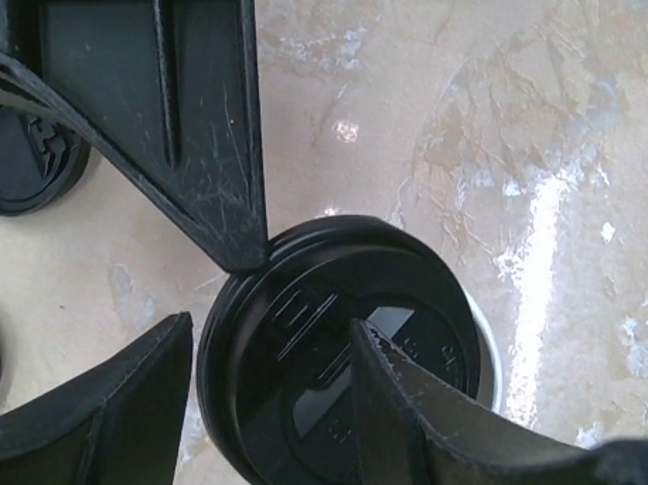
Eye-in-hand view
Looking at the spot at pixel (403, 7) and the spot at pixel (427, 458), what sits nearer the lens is the spot at pixel (427, 458).
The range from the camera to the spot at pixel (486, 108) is 32 cm.
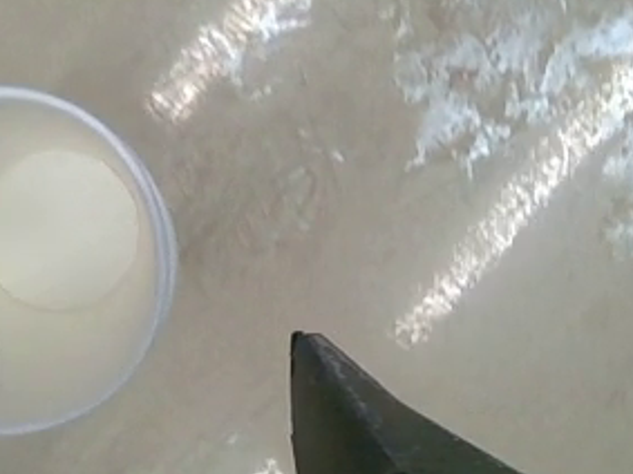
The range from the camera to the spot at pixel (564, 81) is 36 cm.
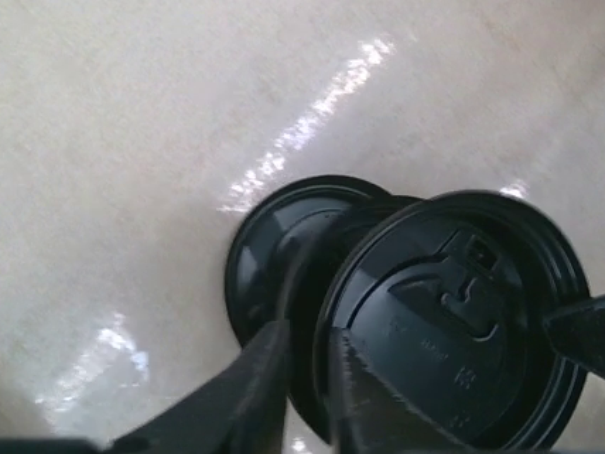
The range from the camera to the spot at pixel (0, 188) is 23 cm.
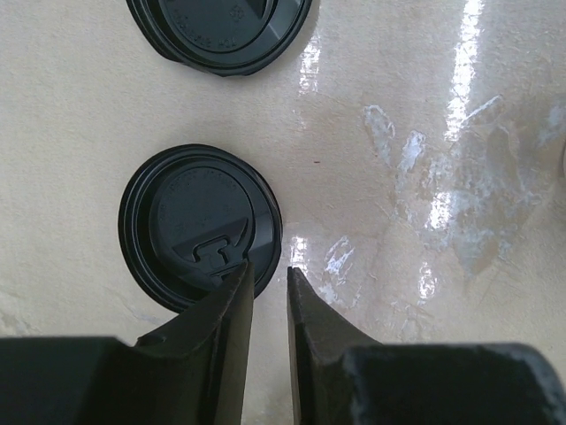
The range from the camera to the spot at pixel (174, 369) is 5 cm.
